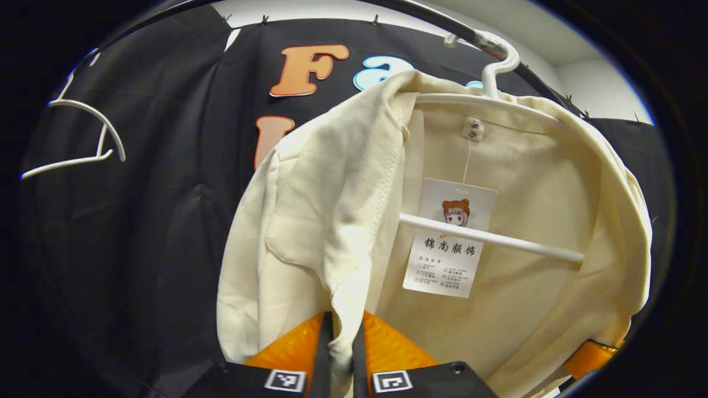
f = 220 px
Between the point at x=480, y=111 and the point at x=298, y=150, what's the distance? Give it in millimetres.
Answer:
134 millimetres
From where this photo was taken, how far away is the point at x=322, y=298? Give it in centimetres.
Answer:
13.7 centimetres
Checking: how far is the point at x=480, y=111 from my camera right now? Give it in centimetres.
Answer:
12.0 centimetres
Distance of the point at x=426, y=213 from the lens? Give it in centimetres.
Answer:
13.2 centimetres
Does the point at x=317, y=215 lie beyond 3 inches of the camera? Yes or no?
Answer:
yes
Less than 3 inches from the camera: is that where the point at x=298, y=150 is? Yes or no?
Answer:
no
